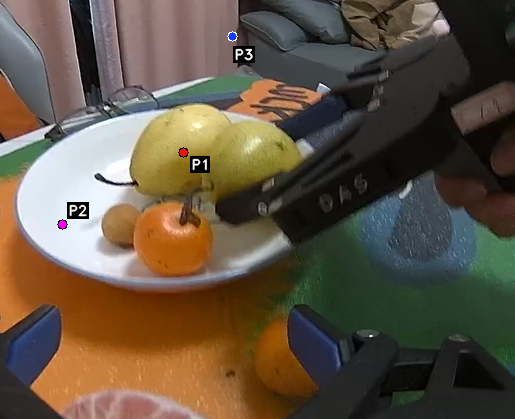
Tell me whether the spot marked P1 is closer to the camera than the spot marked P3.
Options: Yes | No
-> Yes
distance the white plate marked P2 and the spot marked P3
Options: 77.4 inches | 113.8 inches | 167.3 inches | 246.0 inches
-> 77.4 inches
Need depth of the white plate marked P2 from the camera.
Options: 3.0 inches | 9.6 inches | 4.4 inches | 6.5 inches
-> 9.6 inches
